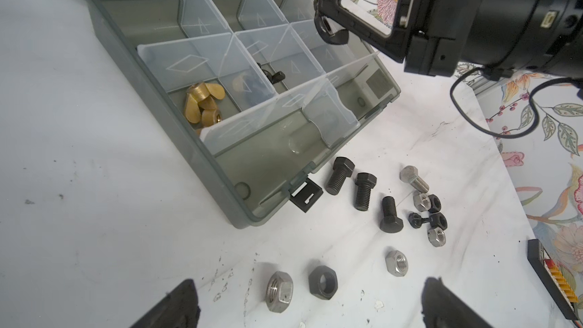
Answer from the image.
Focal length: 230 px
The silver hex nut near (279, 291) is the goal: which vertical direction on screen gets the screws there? down
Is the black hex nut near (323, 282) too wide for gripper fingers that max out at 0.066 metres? no
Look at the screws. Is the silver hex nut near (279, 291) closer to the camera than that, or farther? closer
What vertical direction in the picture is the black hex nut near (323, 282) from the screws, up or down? down
